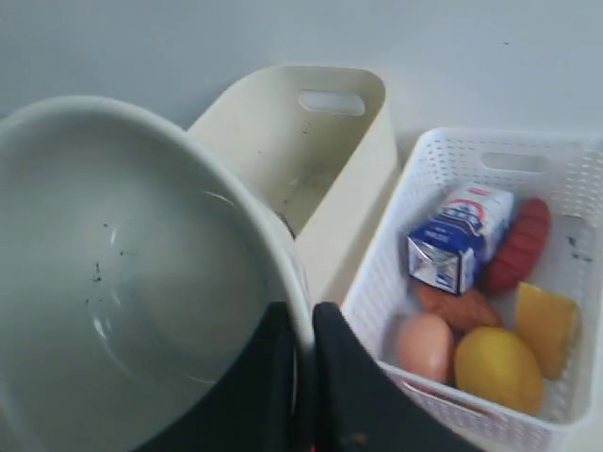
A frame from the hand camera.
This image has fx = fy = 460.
| the point at x=131, y=81 depth beyond the bowl @ x=123, y=274 | 46.1 cm. |
| the point at x=408, y=60 distance from viewpoint | 38.1 cm. |
| viewer distance to the point at x=234, y=398 | 7.5 cm. |
| spatial distance the bowl @ x=123, y=274 to the point at x=131, y=81 | 52.6 cm. |
| distance camera to the point at x=274, y=195 | 52.8 cm. |
